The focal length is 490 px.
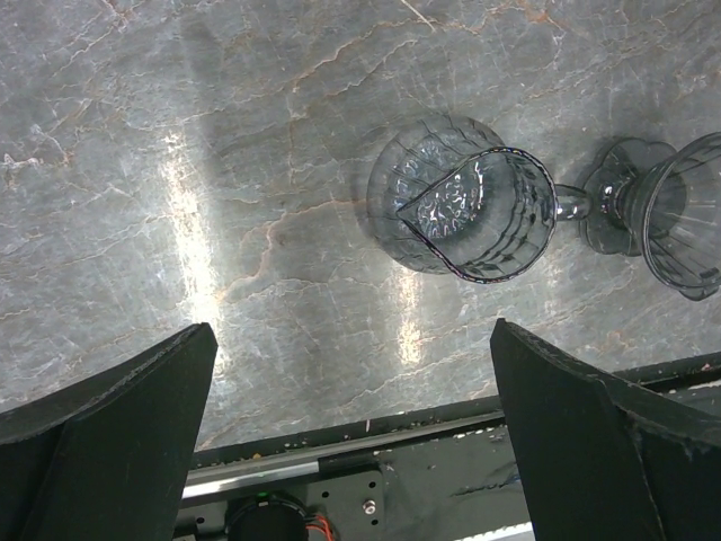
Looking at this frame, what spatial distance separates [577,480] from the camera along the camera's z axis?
0.093 meters

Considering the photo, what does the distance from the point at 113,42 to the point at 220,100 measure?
6.8 centimetres

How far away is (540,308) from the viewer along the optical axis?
0.408 metres

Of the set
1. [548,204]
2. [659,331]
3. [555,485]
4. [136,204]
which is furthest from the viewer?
[659,331]

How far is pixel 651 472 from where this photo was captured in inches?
2.75

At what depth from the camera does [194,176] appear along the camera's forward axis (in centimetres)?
31.7

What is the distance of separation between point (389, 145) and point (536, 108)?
11.5 cm

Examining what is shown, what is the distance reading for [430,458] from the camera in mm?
425

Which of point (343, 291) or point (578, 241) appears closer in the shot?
point (343, 291)

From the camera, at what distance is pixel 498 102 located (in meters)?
0.349

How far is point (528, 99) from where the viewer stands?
354 mm

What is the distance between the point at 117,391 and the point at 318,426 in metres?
0.319

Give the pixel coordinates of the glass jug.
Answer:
[464, 214]

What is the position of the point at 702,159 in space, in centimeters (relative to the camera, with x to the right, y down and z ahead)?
(23.7, -7.7, 33.6)

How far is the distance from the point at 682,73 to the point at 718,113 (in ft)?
0.168

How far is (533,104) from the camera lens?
1.165 feet

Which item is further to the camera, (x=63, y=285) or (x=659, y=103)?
(x=659, y=103)

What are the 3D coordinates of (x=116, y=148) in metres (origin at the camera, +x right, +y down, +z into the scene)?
(-0.153, -0.077, 0.302)
